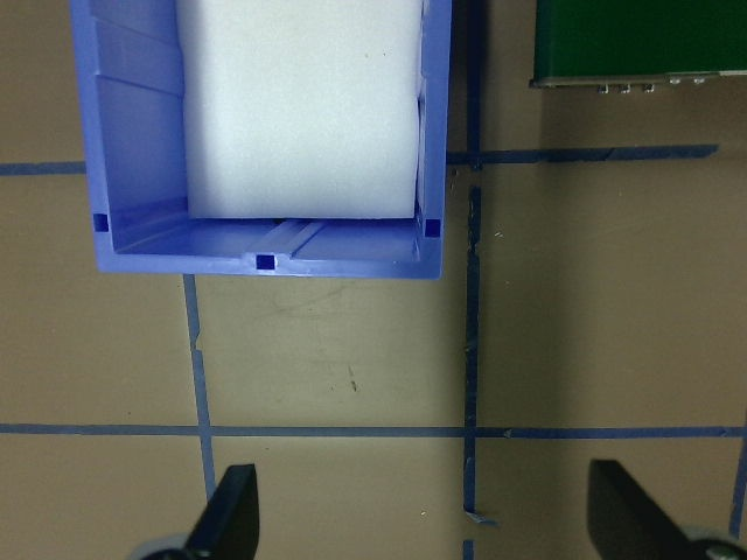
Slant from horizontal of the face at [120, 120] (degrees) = 88
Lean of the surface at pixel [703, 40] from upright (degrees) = 89
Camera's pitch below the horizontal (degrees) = 75
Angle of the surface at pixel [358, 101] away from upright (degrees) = 88
